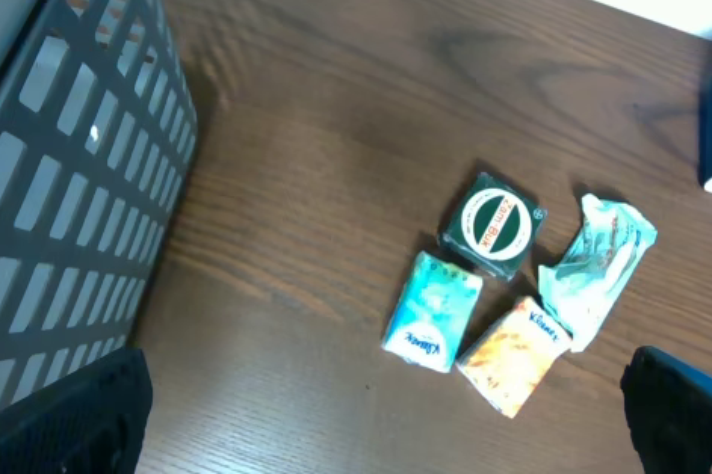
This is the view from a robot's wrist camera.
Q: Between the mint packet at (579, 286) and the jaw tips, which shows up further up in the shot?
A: The mint packet at (579, 286)
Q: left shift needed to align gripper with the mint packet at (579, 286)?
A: No
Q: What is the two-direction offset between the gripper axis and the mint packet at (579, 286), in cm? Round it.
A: 15 centimetres right; 14 centimetres down
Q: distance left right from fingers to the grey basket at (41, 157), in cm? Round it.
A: 11 centimetres left
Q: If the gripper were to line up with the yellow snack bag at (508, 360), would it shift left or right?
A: Right
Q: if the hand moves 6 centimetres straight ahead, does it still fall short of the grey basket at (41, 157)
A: Yes
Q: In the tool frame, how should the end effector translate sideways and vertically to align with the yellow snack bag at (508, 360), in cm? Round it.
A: 9 centimetres right; 18 centimetres down
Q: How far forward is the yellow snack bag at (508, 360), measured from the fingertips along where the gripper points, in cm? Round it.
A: 20 centimetres
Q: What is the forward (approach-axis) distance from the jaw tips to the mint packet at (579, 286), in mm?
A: 228 millimetres
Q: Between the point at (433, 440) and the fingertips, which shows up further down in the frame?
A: The point at (433, 440)
